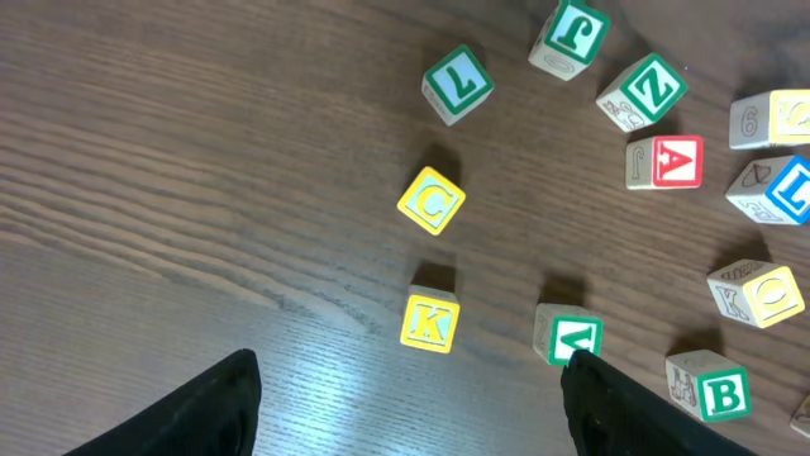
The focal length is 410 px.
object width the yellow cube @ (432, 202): 1.2 inches
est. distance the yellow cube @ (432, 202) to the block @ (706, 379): 7.7 inches
